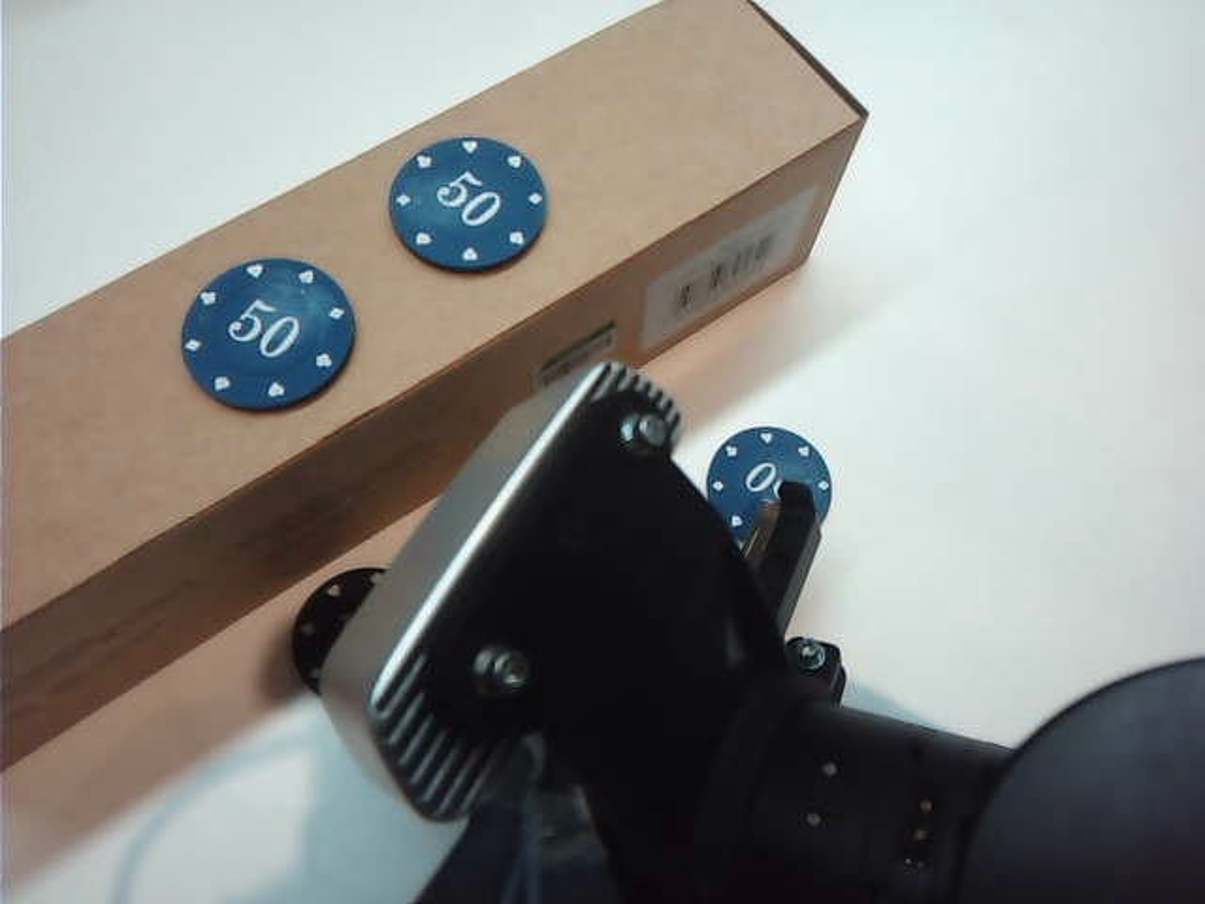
The box seen at column 688, row 140 is at a depth of 22.6 centimetres.
In reality, the chip seen at column 465, row 198 is 3.8 centimetres wide.
The picture puts the chip seen at column 465, row 198 at a depth of 21.4 centimetres.
